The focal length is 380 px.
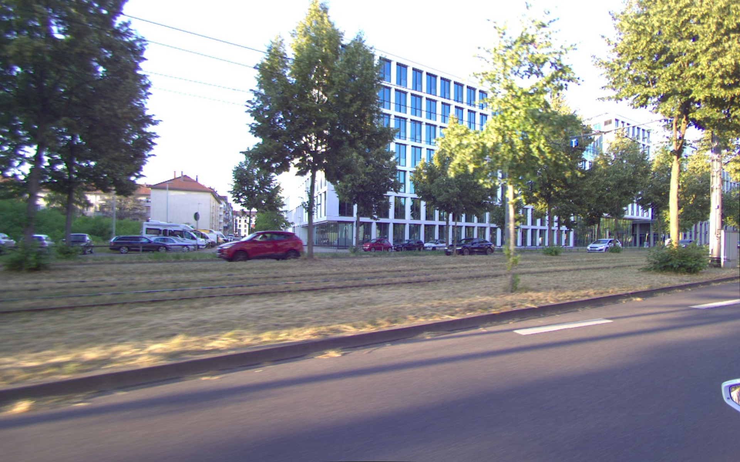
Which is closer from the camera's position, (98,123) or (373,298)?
(373,298)

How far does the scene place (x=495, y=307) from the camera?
6546mm

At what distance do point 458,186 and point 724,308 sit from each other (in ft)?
50.9

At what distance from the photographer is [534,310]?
7.11 meters

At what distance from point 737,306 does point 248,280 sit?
1165 cm

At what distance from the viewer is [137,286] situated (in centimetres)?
928

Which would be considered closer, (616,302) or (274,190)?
(616,302)

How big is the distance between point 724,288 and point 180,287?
571 inches

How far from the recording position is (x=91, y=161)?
805 inches

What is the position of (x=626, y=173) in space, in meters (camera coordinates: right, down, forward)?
(21.64, -4.99, 32.38)

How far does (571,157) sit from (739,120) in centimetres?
1472

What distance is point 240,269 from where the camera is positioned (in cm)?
1380

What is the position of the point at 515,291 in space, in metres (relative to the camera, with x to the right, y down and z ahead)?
(3.09, 1.19, 8.19)

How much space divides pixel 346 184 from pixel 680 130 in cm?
2020

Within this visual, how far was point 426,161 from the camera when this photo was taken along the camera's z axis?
41003mm

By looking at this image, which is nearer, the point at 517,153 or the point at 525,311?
the point at 525,311

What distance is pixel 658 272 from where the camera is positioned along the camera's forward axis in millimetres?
12874

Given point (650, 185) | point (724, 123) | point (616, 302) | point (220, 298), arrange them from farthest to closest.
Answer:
point (650, 185) > point (724, 123) > point (616, 302) > point (220, 298)

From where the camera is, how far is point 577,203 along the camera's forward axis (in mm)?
48688

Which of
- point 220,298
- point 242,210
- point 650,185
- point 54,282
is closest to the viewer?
point 220,298

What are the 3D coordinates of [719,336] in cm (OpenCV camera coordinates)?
(525, 150, 575)

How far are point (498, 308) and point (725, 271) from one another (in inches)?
511

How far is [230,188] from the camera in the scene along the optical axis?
26.6 meters
